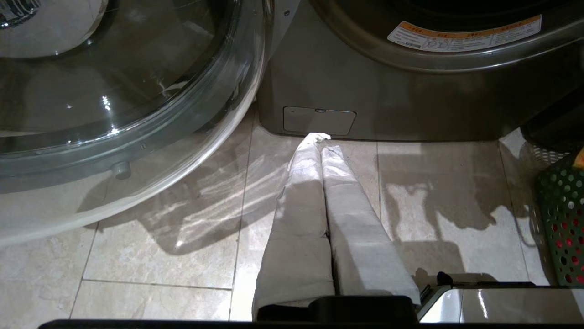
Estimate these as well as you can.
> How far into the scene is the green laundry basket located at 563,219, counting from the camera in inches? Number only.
24.7
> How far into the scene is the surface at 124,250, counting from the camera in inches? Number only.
26.1
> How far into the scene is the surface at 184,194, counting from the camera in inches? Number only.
28.2
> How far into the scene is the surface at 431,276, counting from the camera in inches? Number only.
25.6
